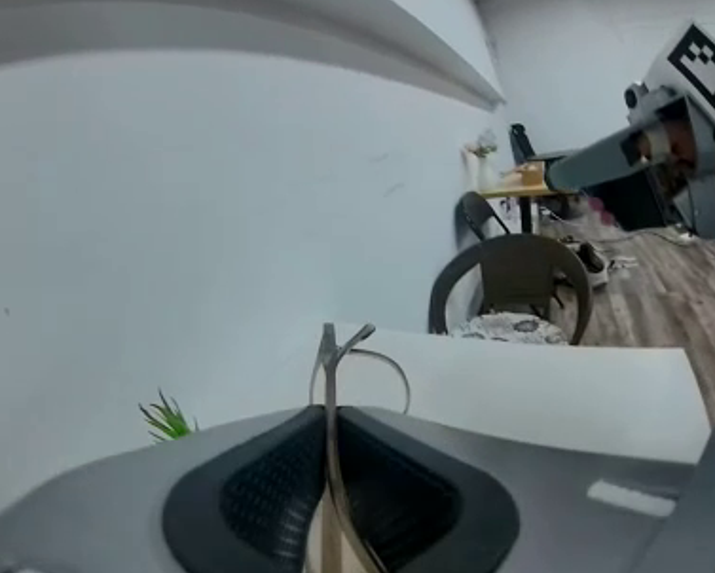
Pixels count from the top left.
- camera range to pixel [404, 156]: 95.4 cm
- pixel [238, 285] depth: 44.4 cm
- pixel [488, 86]–pixel [238, 285] distance: 277.2 cm
- 3D dist pixel [543, 86] to pixel [404, 156]: 415.8 cm
- range delta pixel [543, 86] minus pixel [488, 86]: 112.6 cm
- pixel [476, 219] depth: 136.9 cm
- pixel [492, 395] depth value: 35.5 cm
